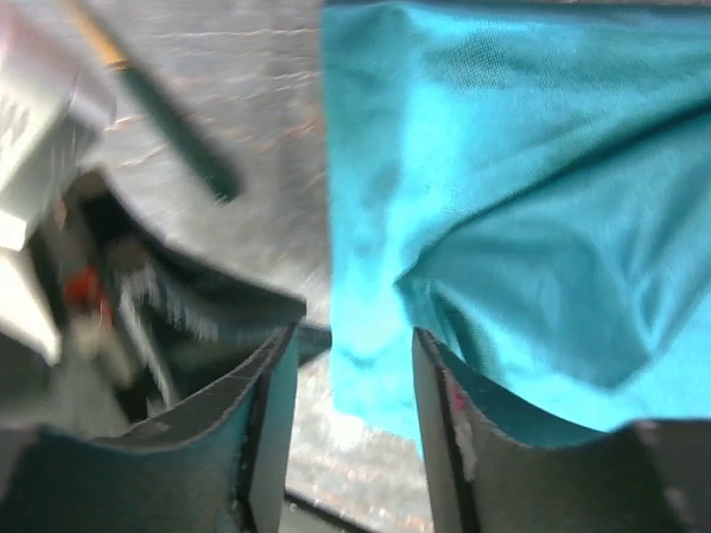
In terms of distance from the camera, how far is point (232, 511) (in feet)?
0.217

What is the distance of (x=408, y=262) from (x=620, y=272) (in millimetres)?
95

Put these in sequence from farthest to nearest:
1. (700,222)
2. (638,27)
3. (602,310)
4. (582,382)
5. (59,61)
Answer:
(582,382) > (602,310) > (700,222) > (638,27) > (59,61)

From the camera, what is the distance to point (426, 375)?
107mm

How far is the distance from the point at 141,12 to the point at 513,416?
9.76 inches

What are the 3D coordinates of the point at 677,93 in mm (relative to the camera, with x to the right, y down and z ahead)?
(111, -60, 157)

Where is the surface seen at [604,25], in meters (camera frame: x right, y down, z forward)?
(0.085, -0.082, 0.156)

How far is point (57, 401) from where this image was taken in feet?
0.446

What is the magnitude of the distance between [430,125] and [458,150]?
0.016 m

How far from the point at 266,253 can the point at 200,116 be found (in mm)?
81

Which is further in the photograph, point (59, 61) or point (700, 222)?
point (700, 222)

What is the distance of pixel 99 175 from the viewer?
0.518 feet

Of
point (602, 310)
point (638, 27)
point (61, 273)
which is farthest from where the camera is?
point (602, 310)

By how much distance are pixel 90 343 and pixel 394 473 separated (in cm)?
25.3

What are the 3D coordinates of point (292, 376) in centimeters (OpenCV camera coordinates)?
(-1.6, 2.9, 12.2)

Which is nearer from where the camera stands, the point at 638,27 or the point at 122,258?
the point at 122,258

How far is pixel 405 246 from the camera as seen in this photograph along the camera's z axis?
23.1cm

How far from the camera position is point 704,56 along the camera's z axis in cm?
14.9

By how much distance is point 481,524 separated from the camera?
0.205 ft

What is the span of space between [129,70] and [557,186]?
218 millimetres

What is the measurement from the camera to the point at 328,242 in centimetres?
24.9

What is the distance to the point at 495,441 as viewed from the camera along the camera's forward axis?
0.060 m

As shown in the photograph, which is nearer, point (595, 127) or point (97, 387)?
point (97, 387)
